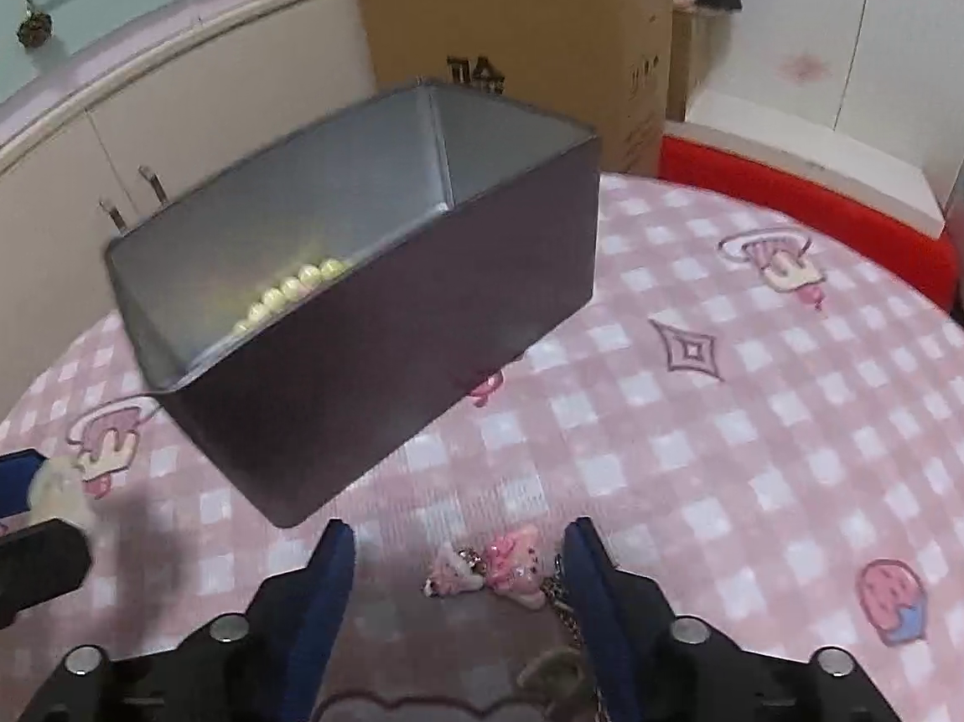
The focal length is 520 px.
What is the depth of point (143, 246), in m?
0.149
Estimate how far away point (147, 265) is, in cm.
15.2
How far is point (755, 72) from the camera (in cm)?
95.4
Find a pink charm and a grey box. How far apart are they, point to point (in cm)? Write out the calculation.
Pink charm: at (512, 556), depth ≈ 13.5 cm
Grey box: at (322, 409), depth ≈ 12.9 cm
Offset in the image plane ≈ 6.3 cm
Depth offset = 13.5 - 12.9 = 0.6 cm
Total distance = √(offset in the image plane² + depth offset²) = √(6.3² + 0.6²) = 6.3 cm
